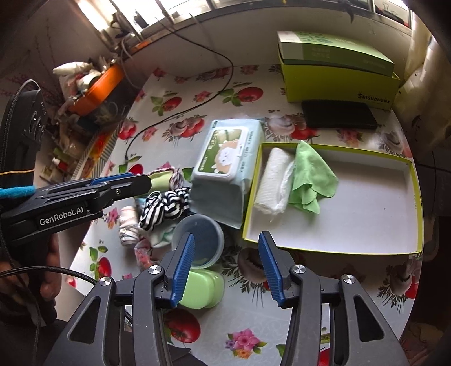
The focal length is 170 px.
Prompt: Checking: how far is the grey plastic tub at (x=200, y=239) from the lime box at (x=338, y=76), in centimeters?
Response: It comes to 38cm.

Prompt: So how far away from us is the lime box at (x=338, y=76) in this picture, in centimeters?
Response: Somewhere near 23cm.

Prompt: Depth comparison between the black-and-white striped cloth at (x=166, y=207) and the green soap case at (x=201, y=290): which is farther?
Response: That's the black-and-white striped cloth.

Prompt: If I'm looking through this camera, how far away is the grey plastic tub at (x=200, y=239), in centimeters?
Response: 21cm from the camera.

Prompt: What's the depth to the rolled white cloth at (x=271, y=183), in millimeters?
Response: The rolled white cloth at (x=271, y=183) sits about 237mm away.

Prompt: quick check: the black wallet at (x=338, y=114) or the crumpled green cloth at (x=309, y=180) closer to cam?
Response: The crumpled green cloth is nearer the lens.

